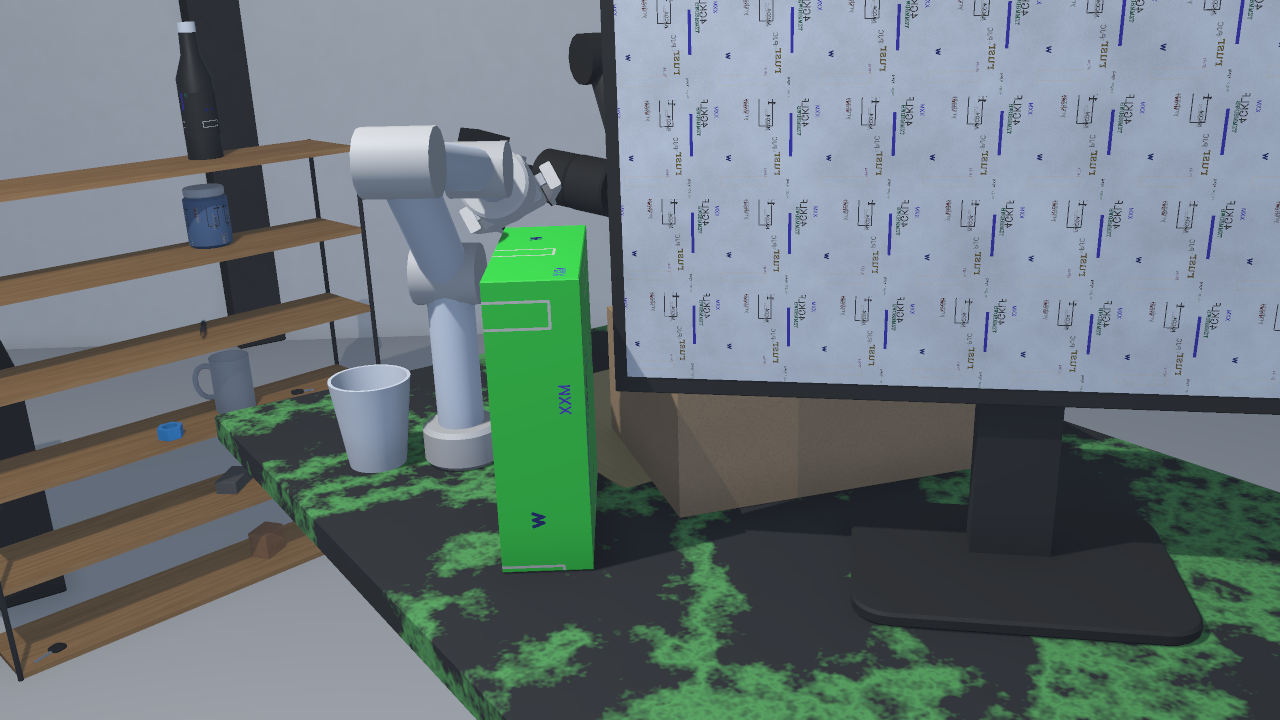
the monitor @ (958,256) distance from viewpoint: 28.4 in
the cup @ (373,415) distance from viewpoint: 37.8 in
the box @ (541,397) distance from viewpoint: 30.1 in
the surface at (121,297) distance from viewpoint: 139.0 in
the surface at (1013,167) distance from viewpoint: 27.5 in
